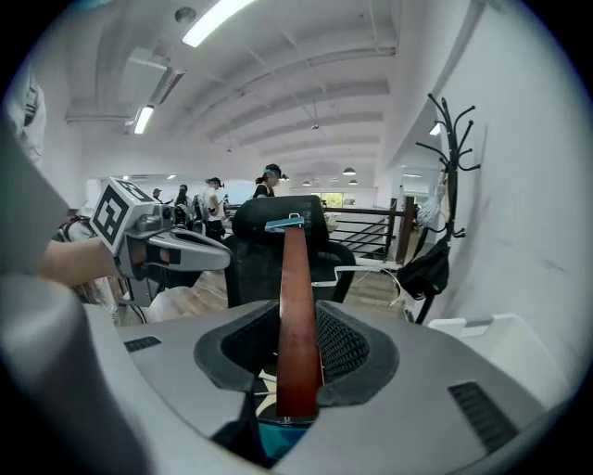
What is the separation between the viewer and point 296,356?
0.082m

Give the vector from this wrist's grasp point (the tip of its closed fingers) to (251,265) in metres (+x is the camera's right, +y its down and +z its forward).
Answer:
(-0.173, 0.079, 0.408)

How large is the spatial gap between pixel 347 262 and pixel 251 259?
34.6 centimetres

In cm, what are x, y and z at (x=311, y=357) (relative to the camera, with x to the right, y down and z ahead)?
(0.9, 9.0, 8.0)

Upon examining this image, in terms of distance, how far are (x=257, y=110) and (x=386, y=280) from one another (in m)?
4.590

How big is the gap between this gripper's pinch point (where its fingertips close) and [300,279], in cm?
2.4

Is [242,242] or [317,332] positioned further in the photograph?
[242,242]

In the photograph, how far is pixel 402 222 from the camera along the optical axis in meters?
1.988

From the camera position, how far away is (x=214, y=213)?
7.063 ft

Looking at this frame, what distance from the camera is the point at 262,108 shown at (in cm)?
275.2

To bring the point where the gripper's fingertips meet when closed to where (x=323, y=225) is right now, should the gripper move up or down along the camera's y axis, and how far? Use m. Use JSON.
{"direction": "up", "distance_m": 0.069}

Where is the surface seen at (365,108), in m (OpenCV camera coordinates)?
(1.610, -2.963, 2.543)

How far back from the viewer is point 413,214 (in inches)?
73.62

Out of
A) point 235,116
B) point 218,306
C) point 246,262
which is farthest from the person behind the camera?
point 235,116

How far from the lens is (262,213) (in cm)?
46.5

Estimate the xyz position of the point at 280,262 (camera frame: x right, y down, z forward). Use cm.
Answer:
(-6.5, 10.9, 48.9)

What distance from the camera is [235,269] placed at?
1.747ft

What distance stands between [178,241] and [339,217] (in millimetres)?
2485

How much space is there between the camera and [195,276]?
0.177 meters

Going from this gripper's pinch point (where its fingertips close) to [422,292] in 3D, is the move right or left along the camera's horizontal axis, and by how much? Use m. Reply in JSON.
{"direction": "right", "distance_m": 0.630}

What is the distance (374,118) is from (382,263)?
12.095 feet

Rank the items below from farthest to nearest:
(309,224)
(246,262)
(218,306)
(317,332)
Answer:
(218,306)
(246,262)
(309,224)
(317,332)

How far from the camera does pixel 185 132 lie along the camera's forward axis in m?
2.805

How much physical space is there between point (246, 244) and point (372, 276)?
210.5cm

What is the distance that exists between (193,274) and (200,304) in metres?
1.757

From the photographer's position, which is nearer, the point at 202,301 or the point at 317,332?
the point at 317,332
